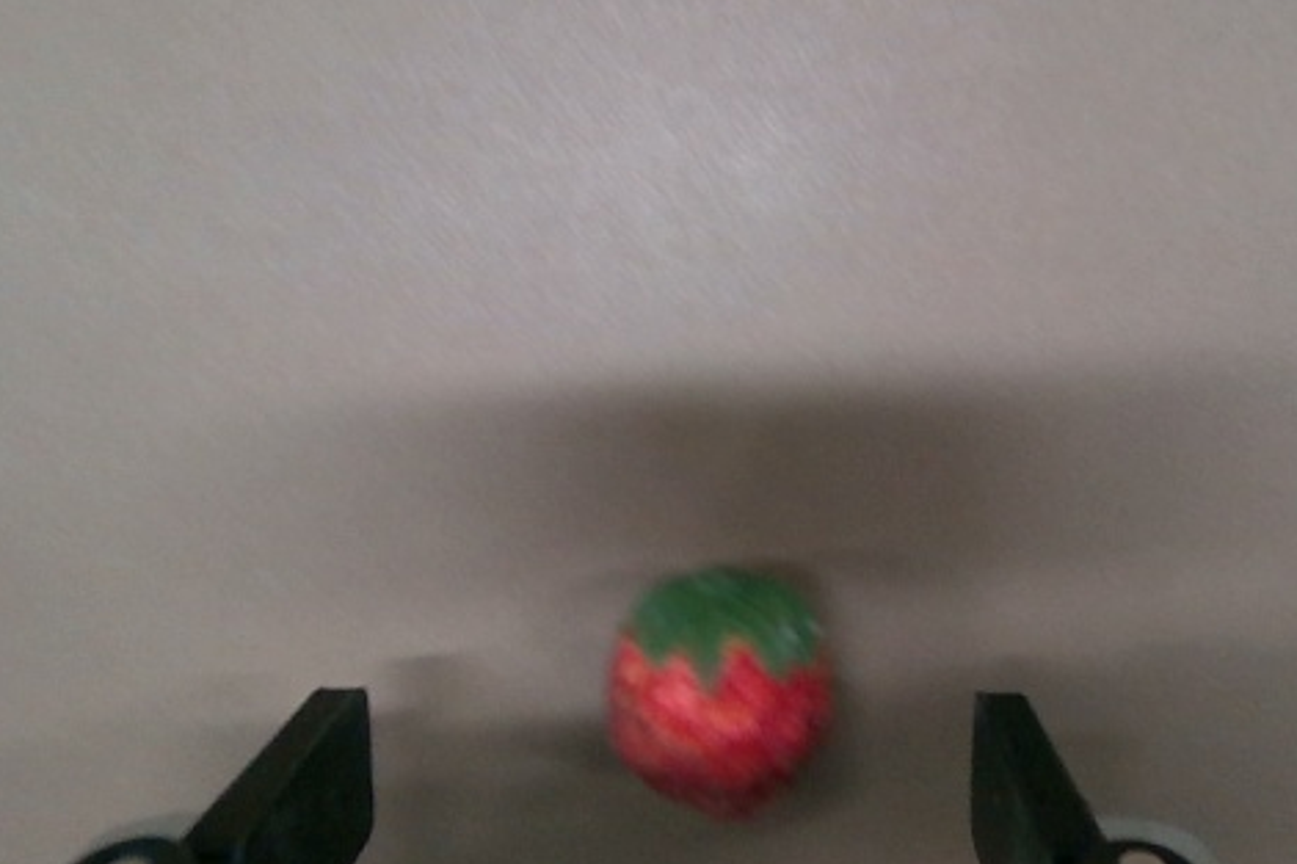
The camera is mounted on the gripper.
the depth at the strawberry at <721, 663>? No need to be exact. About 15 centimetres.
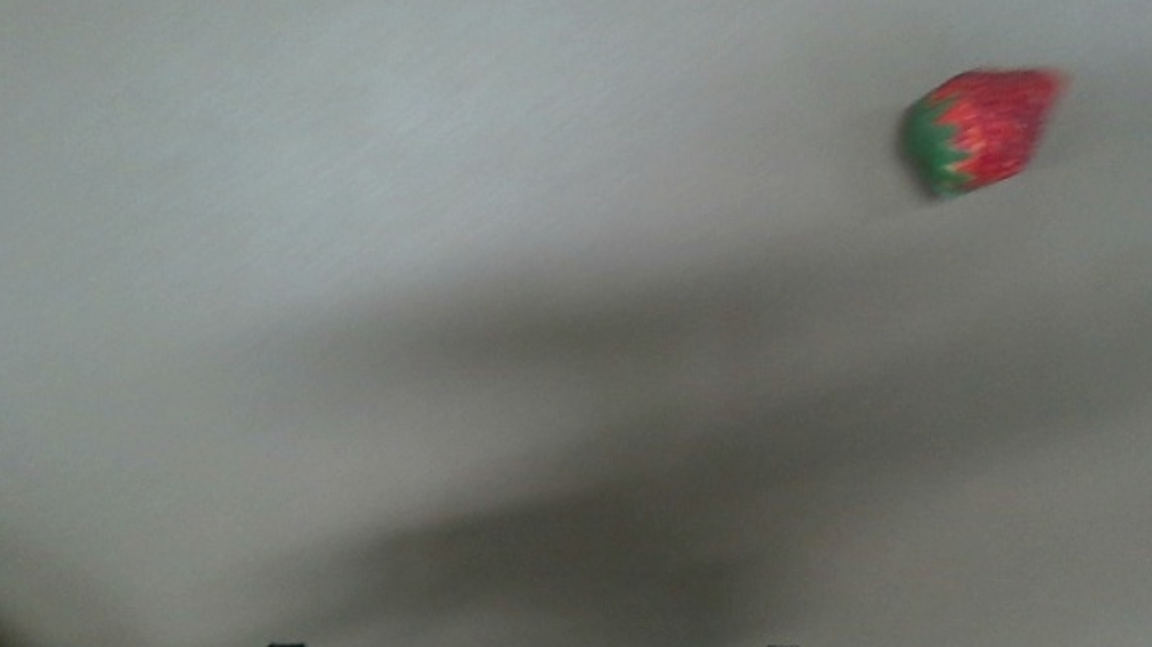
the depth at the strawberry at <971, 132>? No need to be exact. About 21 centimetres.
